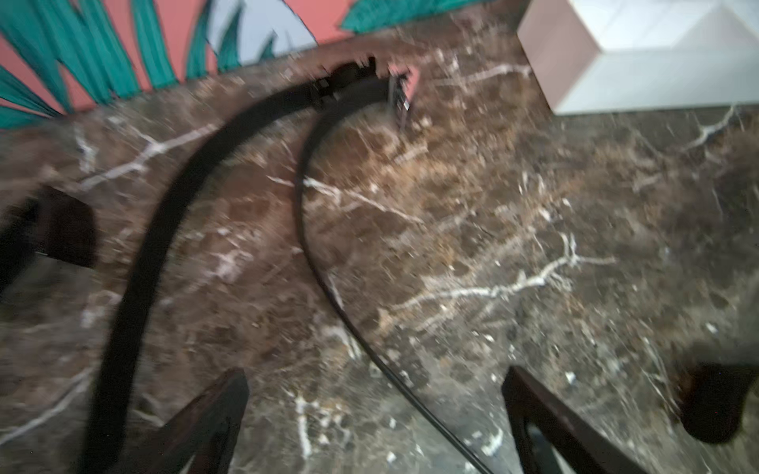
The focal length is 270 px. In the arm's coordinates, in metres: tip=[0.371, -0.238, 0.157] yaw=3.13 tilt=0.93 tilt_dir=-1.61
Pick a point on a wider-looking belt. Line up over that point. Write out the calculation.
Wider-looking belt: at (163, 230)
Going straight down, the gripper lands at: (366, 376)
Error right in the image: about -0.189 m
Error up in the image: about 0.113 m
Image right, in the arm's axes = (cos(yaw), sin(yaw)) = (cos(3.13), sin(3.13)) = (-1.000, 0.012)
Image up, in the arm's axes = (-sin(yaw), cos(yaw)) = (-0.012, -1.000)
Move = error right * image right + error up * image up = -0.189 * (-1.000, 0.012) + 0.113 * (-0.012, -1.000) = (0.188, -0.115) m
New position = tip + move = (0.371, -0.238) + (0.188, -0.115) = (0.559, -0.353) m
Length of the move = sqrt(0.188^2 + (-0.115)^2) = 0.220 m
Lined up to begin with (within 0.02 m)? 0.220 >= 0.02, so no
